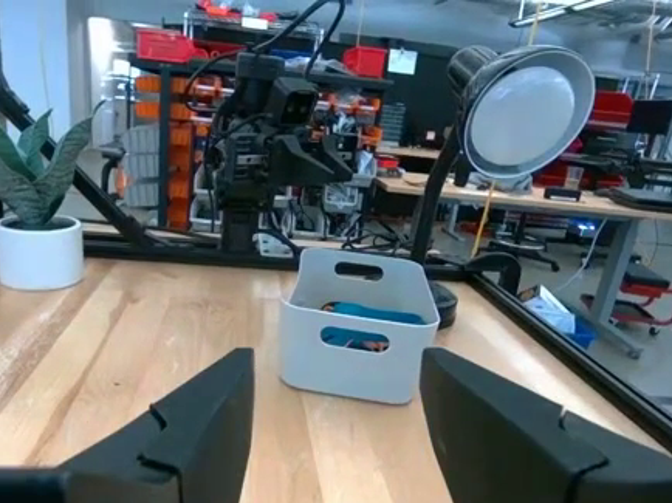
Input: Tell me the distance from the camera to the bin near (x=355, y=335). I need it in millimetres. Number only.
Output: 432
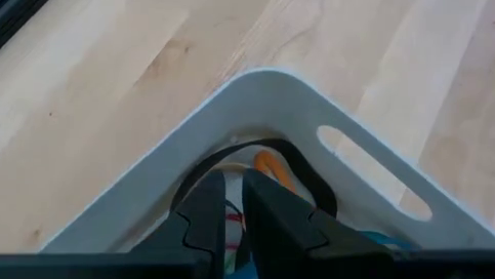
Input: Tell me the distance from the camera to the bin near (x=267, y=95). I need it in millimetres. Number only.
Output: 157
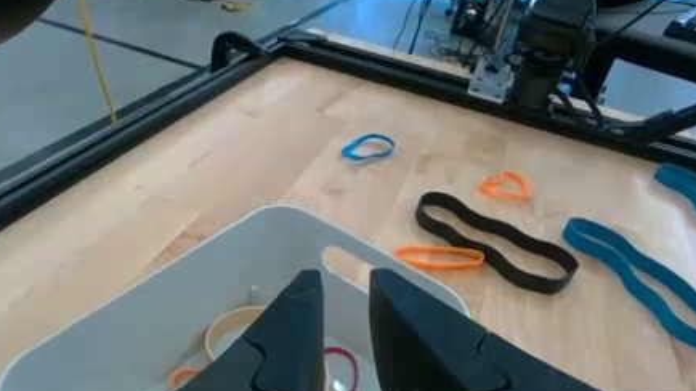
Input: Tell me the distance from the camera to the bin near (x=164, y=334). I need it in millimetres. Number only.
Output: 283
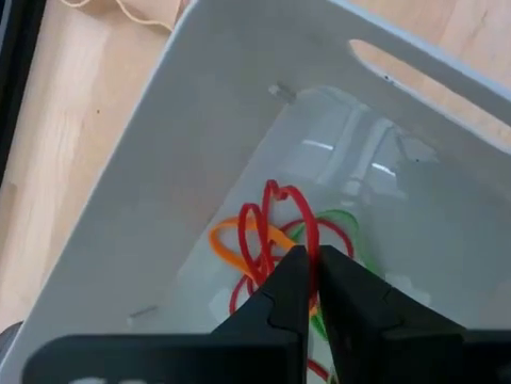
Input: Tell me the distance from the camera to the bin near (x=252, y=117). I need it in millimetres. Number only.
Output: 156
